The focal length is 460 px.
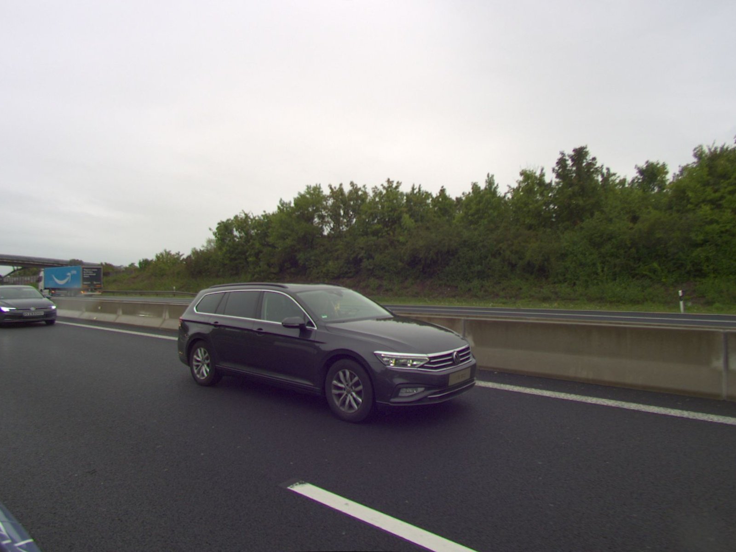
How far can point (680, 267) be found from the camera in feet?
87.7

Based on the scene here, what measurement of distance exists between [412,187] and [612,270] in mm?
19273

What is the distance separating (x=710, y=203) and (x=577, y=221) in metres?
7.82

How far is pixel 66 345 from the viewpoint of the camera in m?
10.9

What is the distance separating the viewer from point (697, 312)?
73.0 ft

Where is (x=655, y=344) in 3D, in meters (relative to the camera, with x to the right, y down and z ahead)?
(3.78, 0.88, 6.21)

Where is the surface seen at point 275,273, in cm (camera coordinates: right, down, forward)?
(-972, -31, 4782)

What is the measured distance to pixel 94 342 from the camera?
38.6 ft

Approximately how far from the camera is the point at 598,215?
30.7m

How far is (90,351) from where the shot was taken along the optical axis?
10.1 m

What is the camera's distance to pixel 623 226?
93.3ft

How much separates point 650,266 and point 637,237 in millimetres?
1754

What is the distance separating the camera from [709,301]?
79.7 feet

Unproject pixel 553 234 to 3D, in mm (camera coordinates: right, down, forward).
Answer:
(13454, -2907, 33863)

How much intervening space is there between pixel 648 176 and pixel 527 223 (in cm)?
1160

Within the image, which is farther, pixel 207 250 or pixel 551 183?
pixel 207 250

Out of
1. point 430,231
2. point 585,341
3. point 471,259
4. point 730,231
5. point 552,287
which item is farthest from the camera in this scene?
point 430,231

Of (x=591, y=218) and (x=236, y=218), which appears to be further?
(x=236, y=218)

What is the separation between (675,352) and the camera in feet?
19.9

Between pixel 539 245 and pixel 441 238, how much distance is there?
7103 millimetres

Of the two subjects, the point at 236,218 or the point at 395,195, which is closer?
the point at 395,195

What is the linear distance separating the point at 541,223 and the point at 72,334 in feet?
105

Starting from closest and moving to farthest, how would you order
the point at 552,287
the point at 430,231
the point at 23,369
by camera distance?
1. the point at 23,369
2. the point at 552,287
3. the point at 430,231
